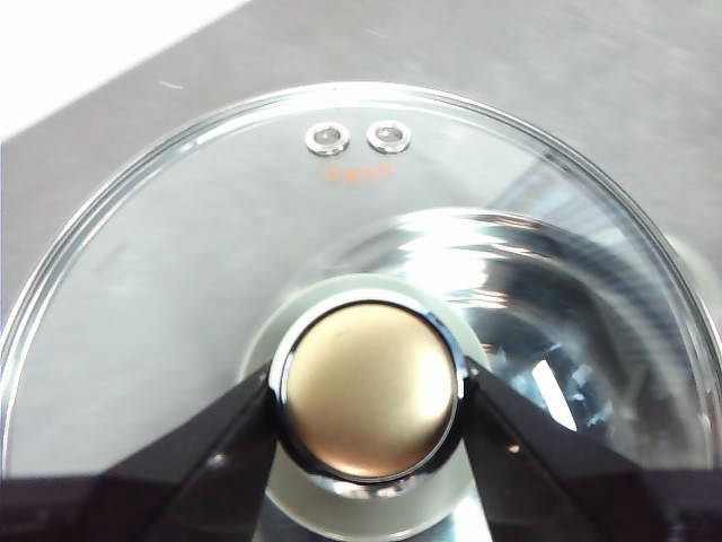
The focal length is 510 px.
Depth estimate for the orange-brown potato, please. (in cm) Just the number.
Not in frame

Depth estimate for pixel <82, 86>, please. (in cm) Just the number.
54.8

